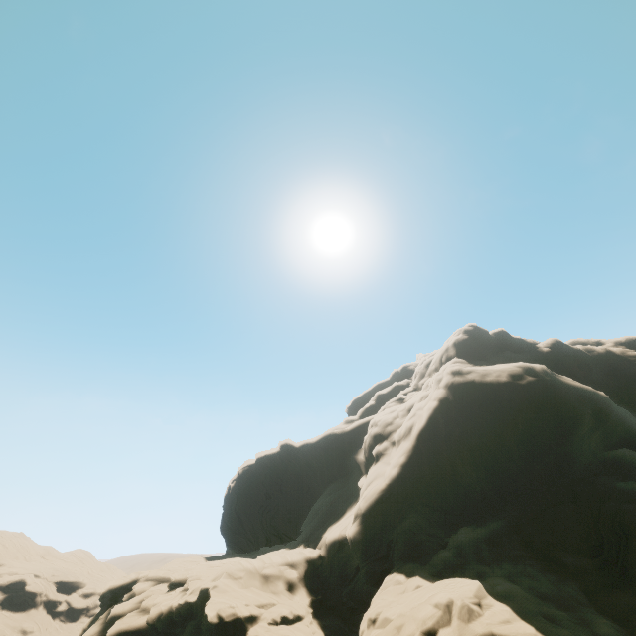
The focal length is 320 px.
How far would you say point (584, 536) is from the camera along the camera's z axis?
20547 mm

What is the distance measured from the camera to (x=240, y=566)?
21.8m

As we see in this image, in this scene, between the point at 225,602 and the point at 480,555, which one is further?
the point at 480,555

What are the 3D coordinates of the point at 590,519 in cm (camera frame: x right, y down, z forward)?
(1788, 1319, 2084)

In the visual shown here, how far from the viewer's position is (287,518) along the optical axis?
39.9 metres

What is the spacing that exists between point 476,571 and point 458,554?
5.82 feet

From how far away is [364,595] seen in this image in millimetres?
21391

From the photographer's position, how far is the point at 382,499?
991 inches

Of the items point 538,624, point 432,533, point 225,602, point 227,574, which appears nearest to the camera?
point 538,624

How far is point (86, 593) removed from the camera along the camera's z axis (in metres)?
66.4

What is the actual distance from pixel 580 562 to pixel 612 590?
5.32 feet

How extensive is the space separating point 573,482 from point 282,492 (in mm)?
32160

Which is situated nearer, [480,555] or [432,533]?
[480,555]

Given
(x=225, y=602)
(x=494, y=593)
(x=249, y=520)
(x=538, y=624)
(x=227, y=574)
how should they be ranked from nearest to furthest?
1. (x=538, y=624)
2. (x=494, y=593)
3. (x=225, y=602)
4. (x=227, y=574)
5. (x=249, y=520)

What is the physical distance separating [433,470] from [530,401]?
9.91 m

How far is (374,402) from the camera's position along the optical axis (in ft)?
153

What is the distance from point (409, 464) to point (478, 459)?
17.4 ft

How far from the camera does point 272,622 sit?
61.0 ft

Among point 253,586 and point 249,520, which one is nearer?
point 253,586

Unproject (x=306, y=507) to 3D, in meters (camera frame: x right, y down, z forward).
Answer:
(-1.47, 24.43, 41.03)

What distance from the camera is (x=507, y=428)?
25.3m

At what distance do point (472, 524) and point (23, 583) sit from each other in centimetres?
8415

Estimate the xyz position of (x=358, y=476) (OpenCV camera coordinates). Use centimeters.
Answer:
(431, 1698, 3406)
